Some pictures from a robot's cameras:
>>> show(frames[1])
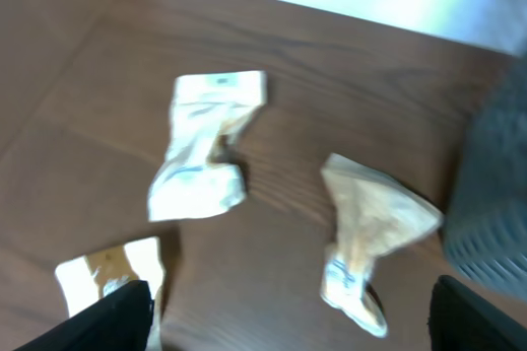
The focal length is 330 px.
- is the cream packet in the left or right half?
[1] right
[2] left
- [1]
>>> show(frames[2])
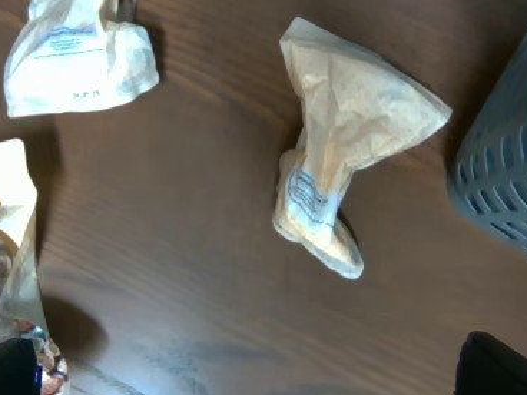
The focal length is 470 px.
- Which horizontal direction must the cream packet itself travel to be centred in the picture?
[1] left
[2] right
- [2]
